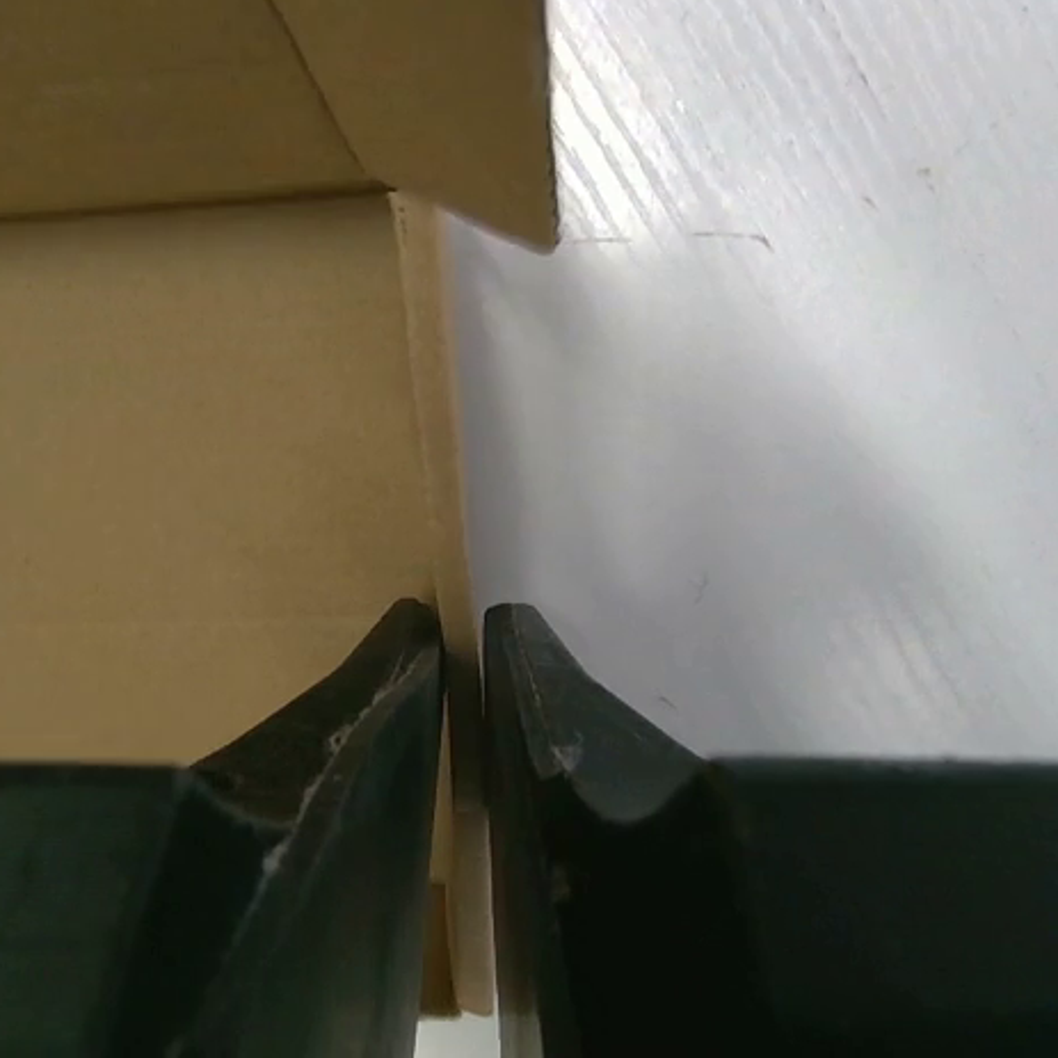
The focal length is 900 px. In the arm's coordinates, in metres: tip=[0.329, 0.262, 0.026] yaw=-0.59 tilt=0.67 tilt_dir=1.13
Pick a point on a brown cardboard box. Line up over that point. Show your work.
Brown cardboard box: pixel (103, 458)
Where the gripper would land: (461, 614)
Offset right in the picture ≈ -0.059 m
Offset up in the picture ≈ 0.025 m
Picture right, in the arm's axes = (cos(yaw), sin(yaw)) = (cos(-0.59), sin(-0.59)) = (0.831, -0.556)
Picture up, in the arm's axes = (-sin(yaw), cos(yaw)) = (0.556, 0.831)
Move = offset right × picture right + offset up × picture up = -0.059 × (0.831, -0.556) + 0.025 × (0.556, 0.831) = (-0.035, 0.054) m
Target = tip + move = (0.329, 0.262) + (-0.035, 0.054) = (0.294, 0.316) m
Distance to move = √((-0.035)² + 0.054²) = 0.064 m
Lined up before moving (within 0.02 m)? 0.064 ≥ 0.02, so no
